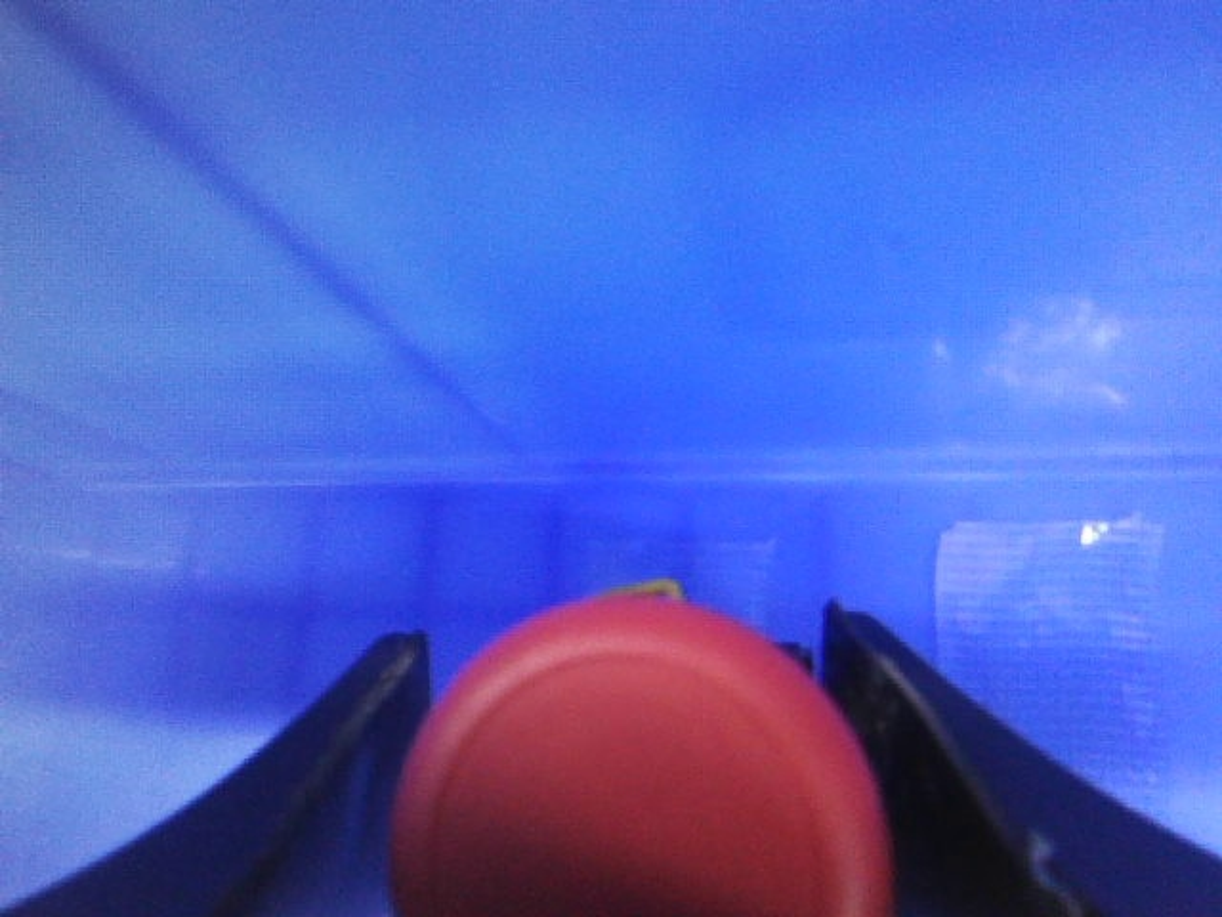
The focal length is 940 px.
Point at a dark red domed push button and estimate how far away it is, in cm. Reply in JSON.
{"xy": [634, 759], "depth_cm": 7.3}
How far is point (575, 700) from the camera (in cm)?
7.5
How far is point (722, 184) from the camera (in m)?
0.08
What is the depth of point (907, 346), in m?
0.11
